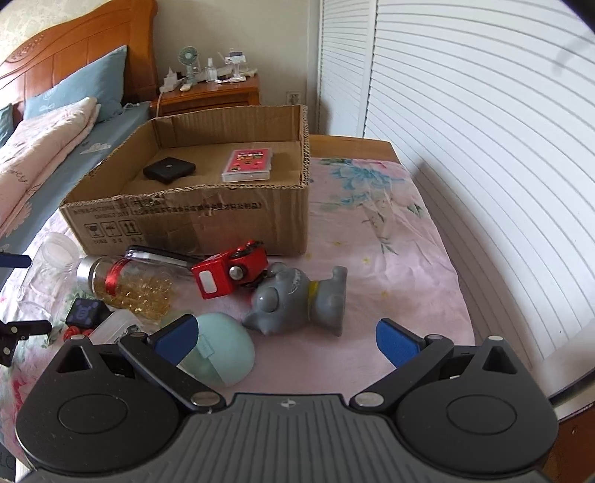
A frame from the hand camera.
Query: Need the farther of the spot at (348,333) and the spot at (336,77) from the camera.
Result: The spot at (336,77)
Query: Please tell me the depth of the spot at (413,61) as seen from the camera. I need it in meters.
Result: 0.417 m
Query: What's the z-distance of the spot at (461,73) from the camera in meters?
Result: 0.301 m
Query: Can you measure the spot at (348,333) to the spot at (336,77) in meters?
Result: 1.152 m
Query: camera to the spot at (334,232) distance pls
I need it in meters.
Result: 0.283 m
